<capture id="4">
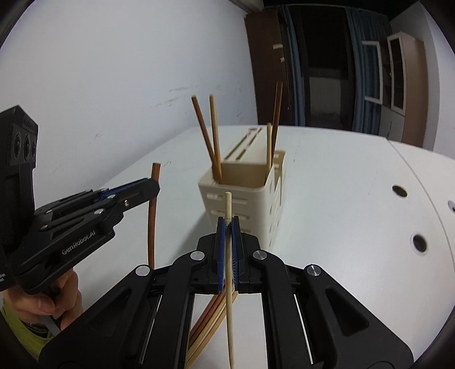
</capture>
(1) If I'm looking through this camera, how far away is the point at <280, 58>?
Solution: Along the camera's viewing axis, the point at <280, 58> is 1.62 m out.
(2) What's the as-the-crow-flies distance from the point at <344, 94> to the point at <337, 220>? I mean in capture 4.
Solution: The distance of the point at <344, 94> from the point at <337, 220> is about 3.29 m.
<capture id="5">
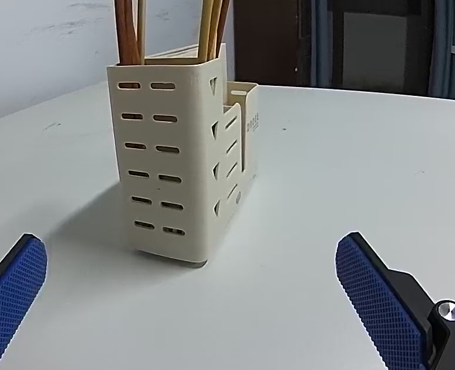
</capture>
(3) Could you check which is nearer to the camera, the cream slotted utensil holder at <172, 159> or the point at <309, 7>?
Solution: Comparing the cream slotted utensil holder at <172, 159> and the point at <309, 7>, the smaller distance from the camera belongs to the cream slotted utensil holder at <172, 159>.
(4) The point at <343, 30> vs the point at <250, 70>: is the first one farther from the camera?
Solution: Yes.
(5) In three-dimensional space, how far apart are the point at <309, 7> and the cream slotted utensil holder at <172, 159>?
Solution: Measured point to point, the point at <309, 7> and the cream slotted utensil holder at <172, 159> are 2.81 m apart.
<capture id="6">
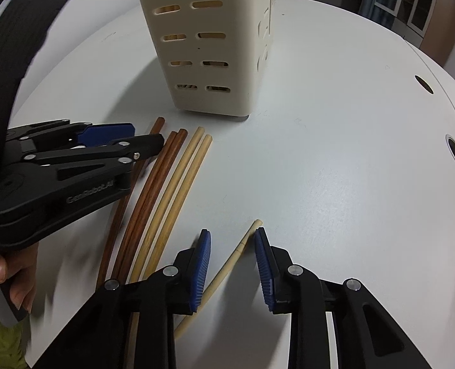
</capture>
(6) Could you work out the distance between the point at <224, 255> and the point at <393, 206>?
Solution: distance from the point at <224, 255> to the point at <393, 206> is roughly 0.15 m
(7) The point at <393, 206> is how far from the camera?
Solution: The point at <393, 206> lies at roughly 0.12 m from the camera.
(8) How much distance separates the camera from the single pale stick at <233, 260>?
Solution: The camera sees the single pale stick at <233, 260> at a depth of 0.12 m.
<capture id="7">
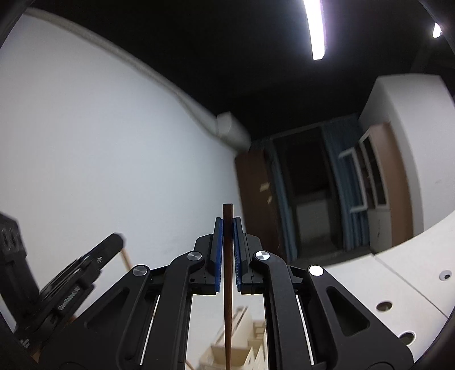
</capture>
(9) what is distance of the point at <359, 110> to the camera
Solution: From where the picture was taken, the point at <359, 110> is about 2.37 m away.
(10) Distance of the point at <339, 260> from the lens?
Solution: The point at <339, 260> sits 2.10 m from the camera.
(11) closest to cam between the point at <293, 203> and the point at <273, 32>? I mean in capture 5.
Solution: Comparing how far the point at <293, 203> and the point at <273, 32> are from the camera, the nearer is the point at <293, 203>.
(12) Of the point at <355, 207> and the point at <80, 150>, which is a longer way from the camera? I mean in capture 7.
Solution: Between the point at <355, 207> and the point at <80, 150>, the one lying at greater depth is the point at <355, 207>.
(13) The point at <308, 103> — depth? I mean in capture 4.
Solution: Judging by eye, the point at <308, 103> is 2.74 m from the camera.
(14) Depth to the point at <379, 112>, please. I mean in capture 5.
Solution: The point at <379, 112> lies at roughly 0.69 m from the camera.
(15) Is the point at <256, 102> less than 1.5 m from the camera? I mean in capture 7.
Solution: No.
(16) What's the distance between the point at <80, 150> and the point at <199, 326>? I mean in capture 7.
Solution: In the real scene, the point at <80, 150> and the point at <199, 326> are separated by 0.93 m, point to point.
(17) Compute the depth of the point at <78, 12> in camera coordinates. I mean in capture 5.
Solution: In camera coordinates, the point at <78, 12> has a depth of 0.97 m.
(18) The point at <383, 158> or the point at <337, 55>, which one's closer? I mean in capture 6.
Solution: Between the point at <337, 55> and the point at <383, 158>, the one more in the foreground is the point at <383, 158>.
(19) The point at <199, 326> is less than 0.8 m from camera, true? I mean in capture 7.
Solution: Yes.
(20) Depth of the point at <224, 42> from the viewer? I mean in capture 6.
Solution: The point at <224, 42> lies at roughly 0.08 m from the camera.
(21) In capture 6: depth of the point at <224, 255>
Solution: The camera sees the point at <224, 255> at a depth of 0.12 m.
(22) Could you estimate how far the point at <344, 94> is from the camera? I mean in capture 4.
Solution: The distance from the camera to the point at <344, 94> comes out to 2.37 m.
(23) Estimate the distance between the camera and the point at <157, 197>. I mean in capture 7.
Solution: The point at <157, 197> sits 1.08 m from the camera.
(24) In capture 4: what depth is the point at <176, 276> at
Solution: Along the camera's viewing axis, the point at <176, 276> is 0.06 m out.
